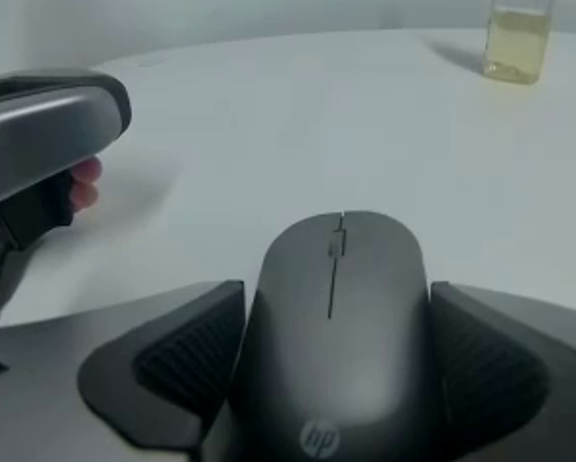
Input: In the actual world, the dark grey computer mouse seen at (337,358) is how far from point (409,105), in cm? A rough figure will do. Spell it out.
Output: twenty-two centimetres
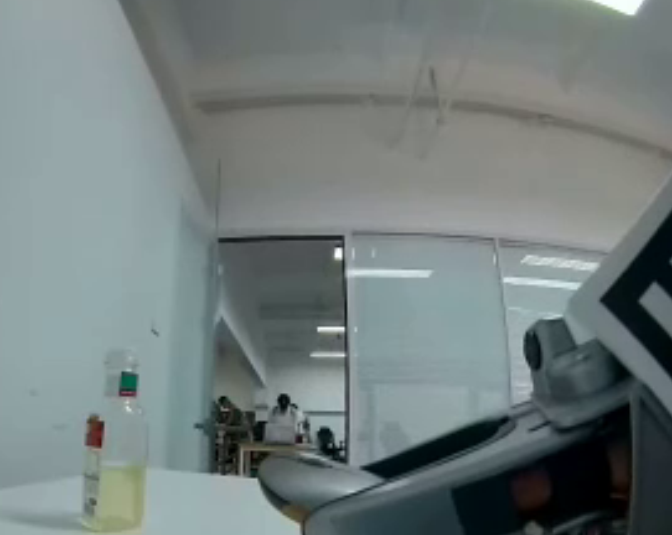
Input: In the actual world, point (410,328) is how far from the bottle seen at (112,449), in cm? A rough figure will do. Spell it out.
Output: two hundred twenty-seven centimetres
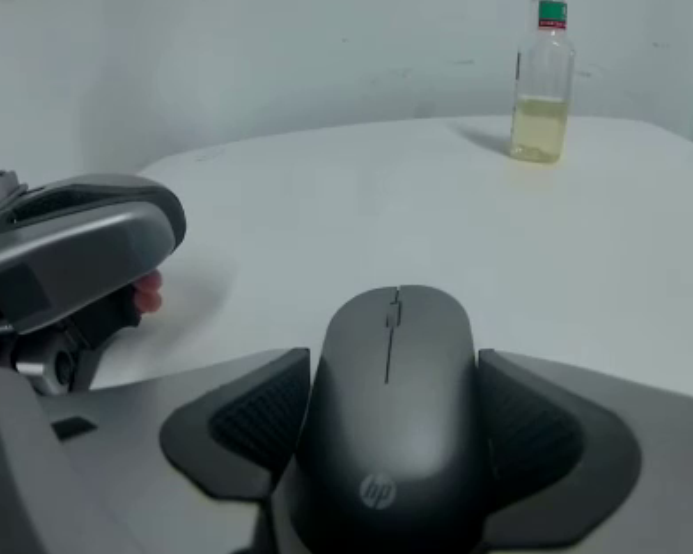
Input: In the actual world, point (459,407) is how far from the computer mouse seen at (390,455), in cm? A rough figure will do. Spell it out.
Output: three centimetres
